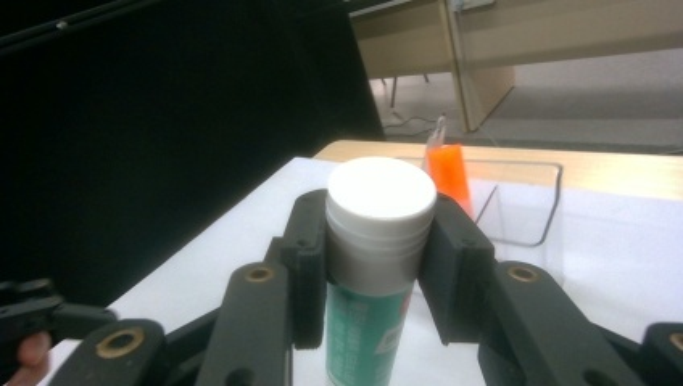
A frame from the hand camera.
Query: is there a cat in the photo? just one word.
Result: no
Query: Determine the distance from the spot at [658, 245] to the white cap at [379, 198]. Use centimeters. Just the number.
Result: 29
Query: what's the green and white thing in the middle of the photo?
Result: it looks like a small bottle or canister with a lid.
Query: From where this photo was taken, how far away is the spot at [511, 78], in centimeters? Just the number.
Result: 205
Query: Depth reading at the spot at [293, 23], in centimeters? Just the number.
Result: 134
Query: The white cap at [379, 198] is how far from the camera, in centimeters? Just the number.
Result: 8
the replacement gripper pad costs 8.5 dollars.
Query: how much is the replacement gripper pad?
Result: 8.5 dollars
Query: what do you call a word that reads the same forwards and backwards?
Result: a palindrome
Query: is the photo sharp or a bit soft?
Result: it's a bit soft and grainy, especially in the background.
